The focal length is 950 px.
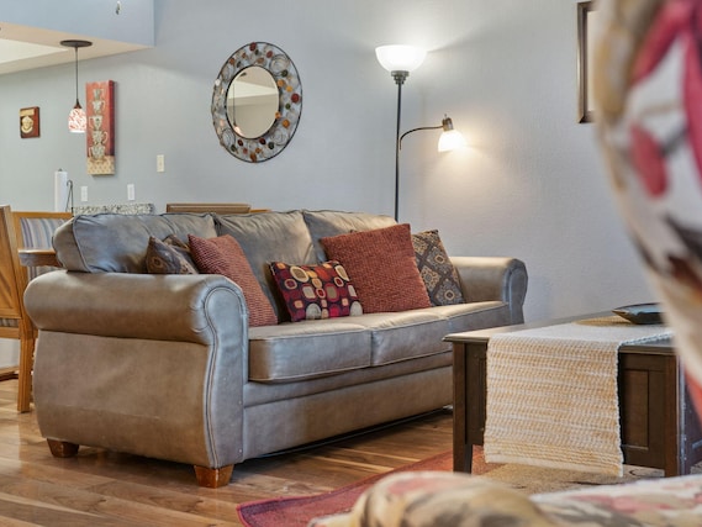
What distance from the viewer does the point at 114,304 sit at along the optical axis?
3.14 metres

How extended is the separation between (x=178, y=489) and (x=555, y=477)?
1.20m

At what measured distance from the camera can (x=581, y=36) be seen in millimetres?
4703

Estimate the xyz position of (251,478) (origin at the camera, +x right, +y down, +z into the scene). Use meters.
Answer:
(-0.33, 0.70, 3.10)

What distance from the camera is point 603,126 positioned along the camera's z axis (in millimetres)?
211

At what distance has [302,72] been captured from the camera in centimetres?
576

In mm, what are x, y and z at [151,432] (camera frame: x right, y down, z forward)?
(-650, 550, 3076)

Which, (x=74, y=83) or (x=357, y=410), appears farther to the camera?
(x=74, y=83)

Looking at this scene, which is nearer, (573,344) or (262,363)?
(573,344)

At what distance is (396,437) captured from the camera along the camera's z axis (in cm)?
373

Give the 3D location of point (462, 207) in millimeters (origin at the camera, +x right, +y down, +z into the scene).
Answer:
(605, -303, 5150)

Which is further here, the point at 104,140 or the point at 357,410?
the point at 104,140

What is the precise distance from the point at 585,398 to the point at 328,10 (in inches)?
148

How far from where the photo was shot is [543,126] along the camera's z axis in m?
4.88

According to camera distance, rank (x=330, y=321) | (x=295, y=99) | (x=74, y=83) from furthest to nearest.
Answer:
(x=74, y=83)
(x=295, y=99)
(x=330, y=321)

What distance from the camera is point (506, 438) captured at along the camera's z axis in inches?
102

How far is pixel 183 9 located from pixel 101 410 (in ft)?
12.6

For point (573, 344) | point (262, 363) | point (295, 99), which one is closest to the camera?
point (573, 344)

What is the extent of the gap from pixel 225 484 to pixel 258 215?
147 centimetres

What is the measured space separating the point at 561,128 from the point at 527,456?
264cm

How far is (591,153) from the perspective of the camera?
15.5ft

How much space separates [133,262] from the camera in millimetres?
3417

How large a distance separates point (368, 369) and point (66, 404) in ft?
3.58
